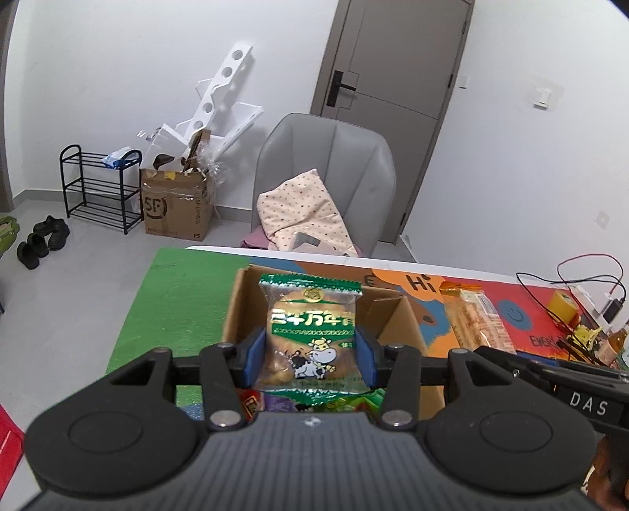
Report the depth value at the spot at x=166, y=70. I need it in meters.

1.326 m

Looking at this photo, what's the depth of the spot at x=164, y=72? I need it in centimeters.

132.7 cm

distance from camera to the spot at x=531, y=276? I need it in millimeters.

673 mm

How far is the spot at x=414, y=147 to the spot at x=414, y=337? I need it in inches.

75.3 in

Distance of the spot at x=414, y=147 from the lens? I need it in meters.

1.821 m

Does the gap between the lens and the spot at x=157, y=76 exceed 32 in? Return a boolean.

True

